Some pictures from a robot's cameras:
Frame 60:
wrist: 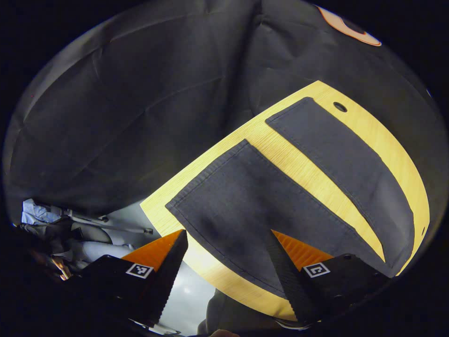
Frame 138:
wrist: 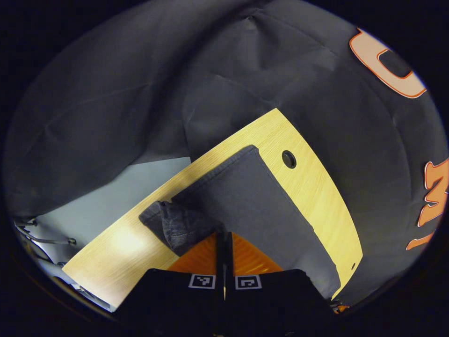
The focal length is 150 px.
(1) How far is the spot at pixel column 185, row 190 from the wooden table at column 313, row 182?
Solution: 38 cm
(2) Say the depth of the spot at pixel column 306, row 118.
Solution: 45 cm
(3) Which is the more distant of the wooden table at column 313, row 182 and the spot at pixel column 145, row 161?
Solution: the spot at pixel column 145, row 161
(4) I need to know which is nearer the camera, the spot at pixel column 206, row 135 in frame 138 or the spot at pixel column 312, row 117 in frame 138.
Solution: the spot at pixel column 312, row 117 in frame 138
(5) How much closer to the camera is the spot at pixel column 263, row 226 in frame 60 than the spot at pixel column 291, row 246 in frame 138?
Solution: 4 cm
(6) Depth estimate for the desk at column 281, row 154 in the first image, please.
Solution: 30 cm
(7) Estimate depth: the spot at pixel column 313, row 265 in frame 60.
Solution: 7 cm
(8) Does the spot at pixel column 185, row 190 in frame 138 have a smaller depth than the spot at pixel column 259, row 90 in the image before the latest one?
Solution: yes
